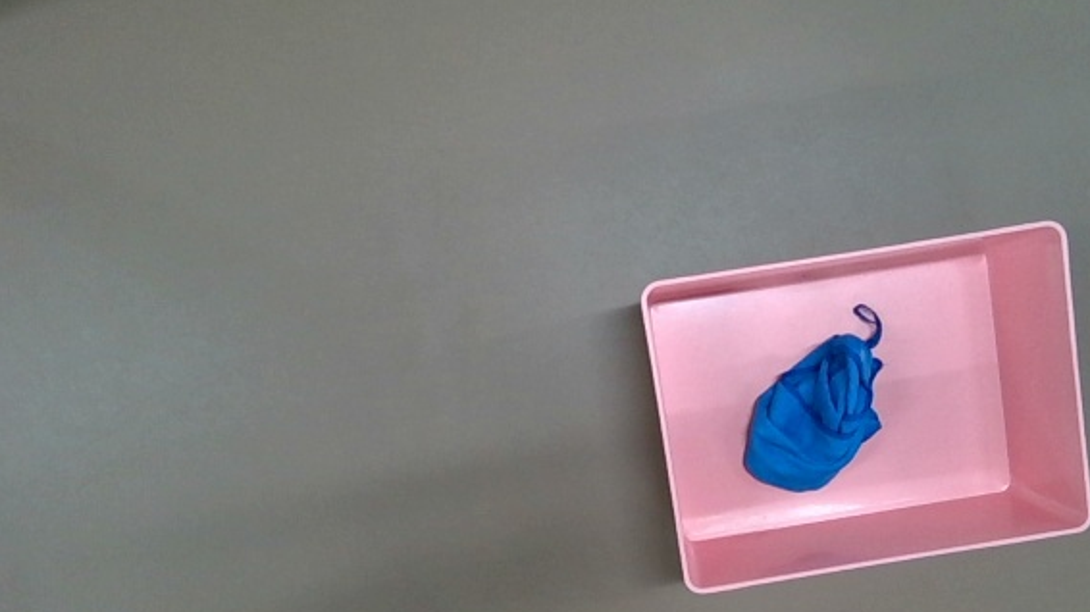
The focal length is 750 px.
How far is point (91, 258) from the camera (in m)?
0.641
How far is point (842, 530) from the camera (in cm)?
64.5
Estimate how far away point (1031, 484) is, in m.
0.642
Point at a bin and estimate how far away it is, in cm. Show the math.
Pixel: (1038, 374)
Edges: (662, 440), (1079, 376)
Apparent size = sqrt((1079 - 662)^2 + (440 - 376)^2) = 422 px
Real size ≈ 33.4 cm
Depth = focal length * real size / apparent size = 750 * 33.4 / 422 = 59.4 cm
